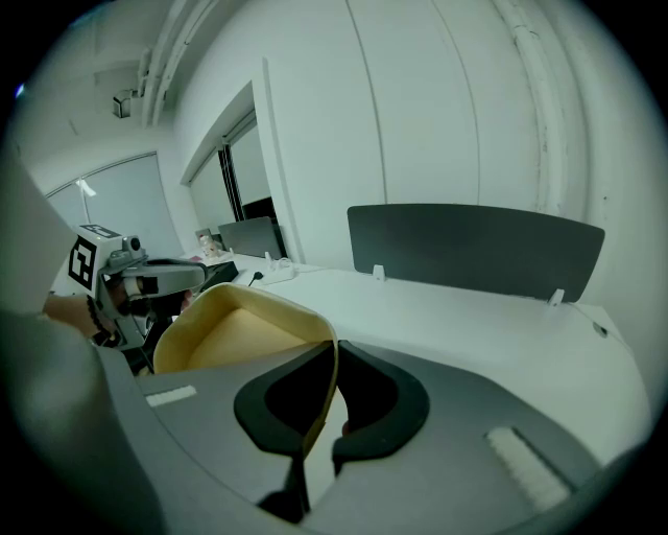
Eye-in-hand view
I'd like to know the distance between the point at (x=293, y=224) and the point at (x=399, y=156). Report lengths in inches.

21.9 inches

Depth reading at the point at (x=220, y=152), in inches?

41.1 inches

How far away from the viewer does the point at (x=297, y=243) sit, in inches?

31.9 inches

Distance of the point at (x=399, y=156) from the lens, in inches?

16.6 inches

